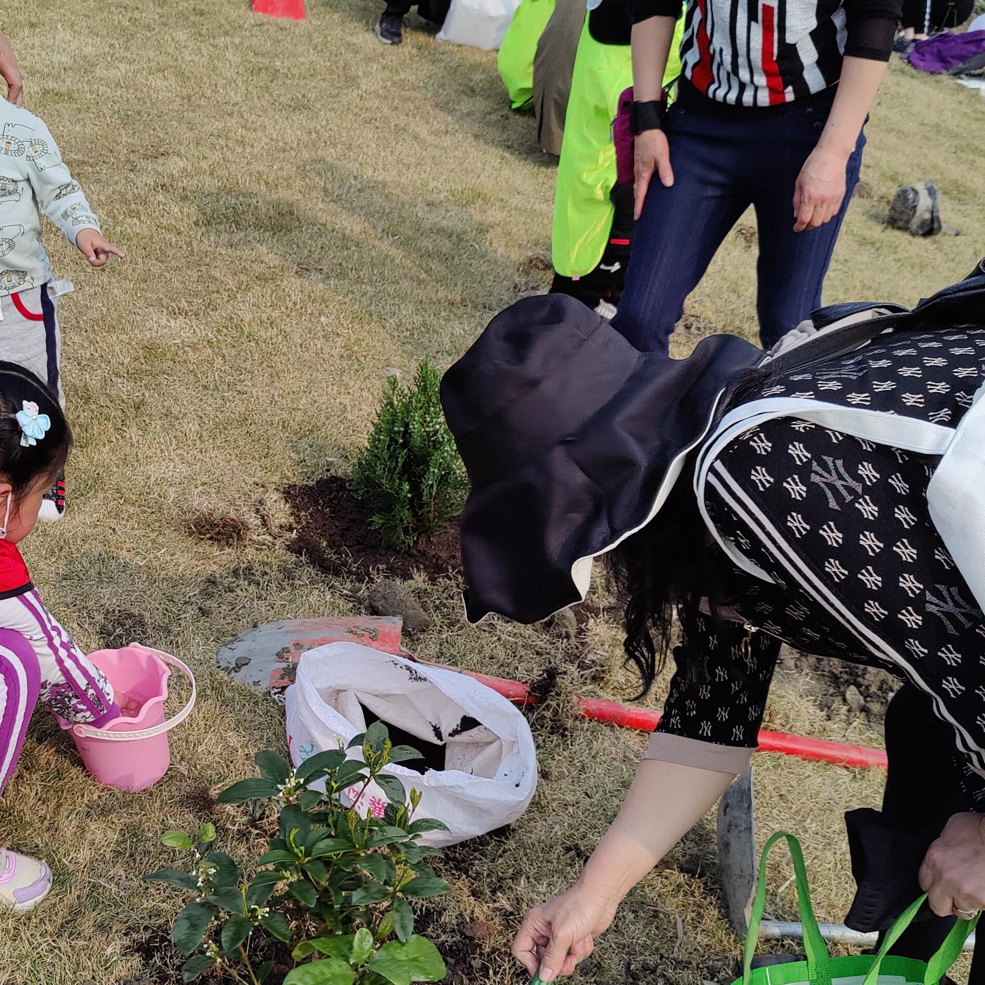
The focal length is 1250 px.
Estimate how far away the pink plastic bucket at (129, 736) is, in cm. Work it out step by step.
Endpoints: (155, 650), (100, 783)
Physical size ≈ 29.2 cm
Size in pixels = sqrt((155 - 100)^2 + (783 - 650)^2) = 144 px
Depth = focal length * physical size / size in pixels = 1250 * 29.2 / 144 = 253.5 cm
